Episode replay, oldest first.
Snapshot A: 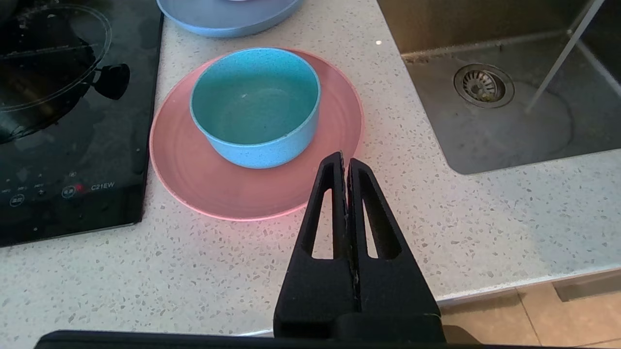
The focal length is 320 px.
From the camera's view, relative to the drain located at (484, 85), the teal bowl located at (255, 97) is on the left.
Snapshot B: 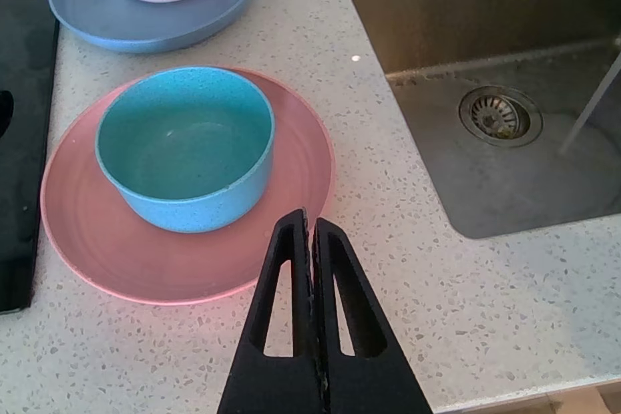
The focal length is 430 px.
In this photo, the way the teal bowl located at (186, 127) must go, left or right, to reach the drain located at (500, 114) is right.
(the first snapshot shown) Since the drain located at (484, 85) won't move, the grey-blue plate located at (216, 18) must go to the right in the image to meet it.
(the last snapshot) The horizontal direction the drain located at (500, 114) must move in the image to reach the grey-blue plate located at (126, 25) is left.
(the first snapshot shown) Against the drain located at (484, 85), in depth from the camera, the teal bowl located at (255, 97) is closer.
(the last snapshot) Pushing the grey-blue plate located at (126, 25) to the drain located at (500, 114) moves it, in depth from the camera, farther
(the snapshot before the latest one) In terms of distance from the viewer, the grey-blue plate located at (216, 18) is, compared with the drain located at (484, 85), closer.
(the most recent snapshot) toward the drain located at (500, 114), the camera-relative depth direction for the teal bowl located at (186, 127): farther
